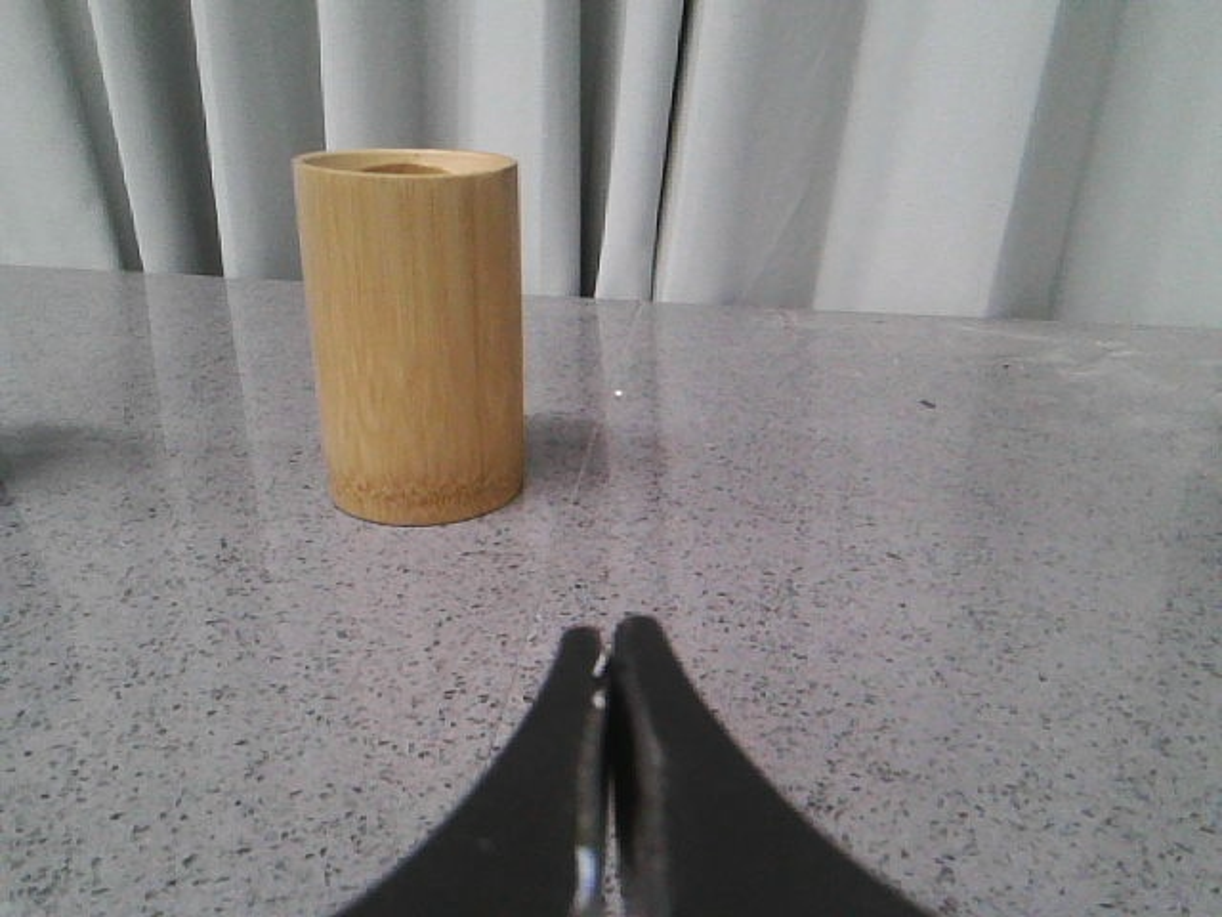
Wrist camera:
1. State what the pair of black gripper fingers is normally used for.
Grasping and holding objects
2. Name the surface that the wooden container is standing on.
A speckled grey tabletop
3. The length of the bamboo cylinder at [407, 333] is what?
around 14.9 cm
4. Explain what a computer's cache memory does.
It keeps frequently used data close to the processor so it can be accessed faster.
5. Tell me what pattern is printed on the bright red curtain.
The curtain is plain pale grey, not red.
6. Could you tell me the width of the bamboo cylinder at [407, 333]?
around 7.6 cm
